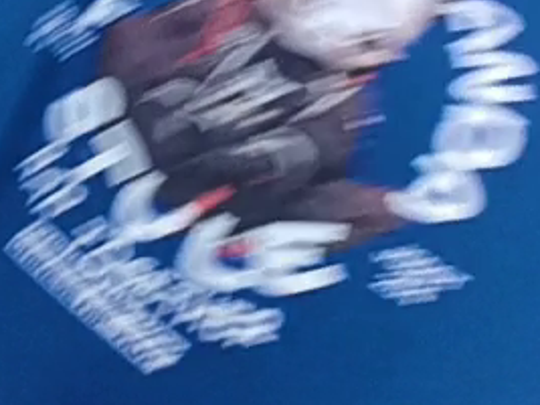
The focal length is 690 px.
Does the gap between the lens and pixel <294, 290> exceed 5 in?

yes

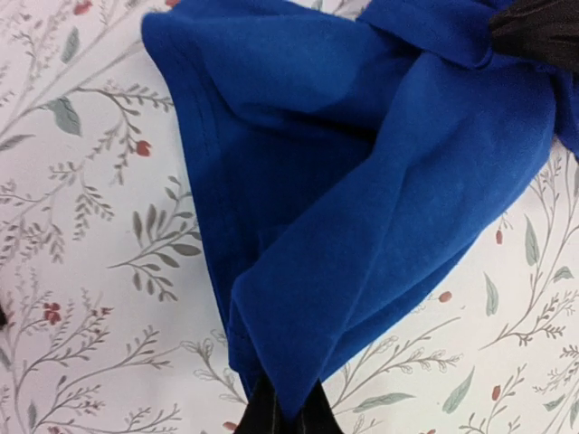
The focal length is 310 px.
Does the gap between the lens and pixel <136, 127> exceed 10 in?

no

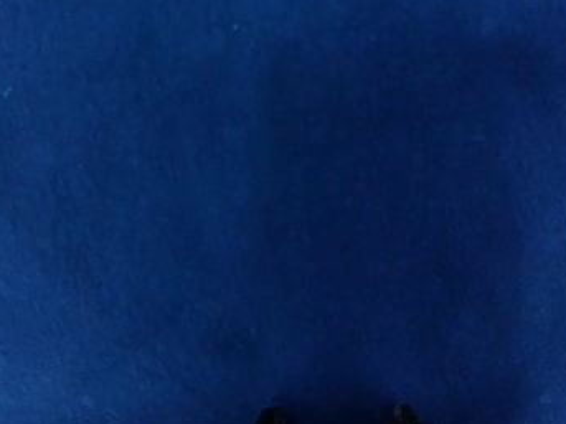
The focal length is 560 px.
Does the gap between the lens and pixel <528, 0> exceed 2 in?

yes

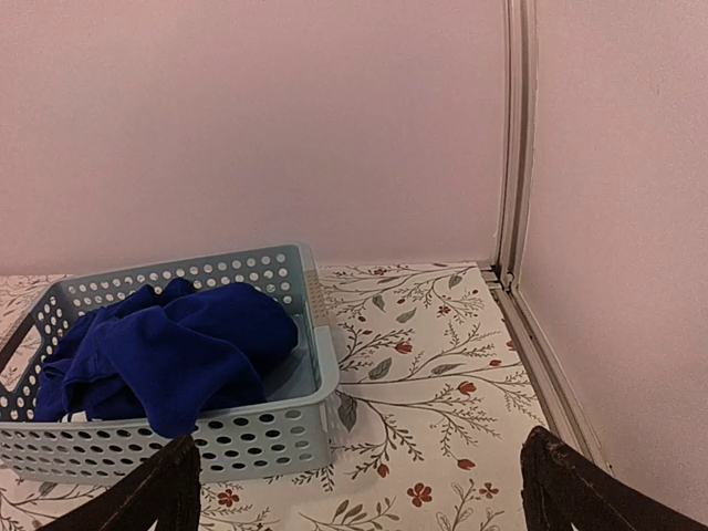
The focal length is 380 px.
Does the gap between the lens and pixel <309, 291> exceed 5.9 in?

yes

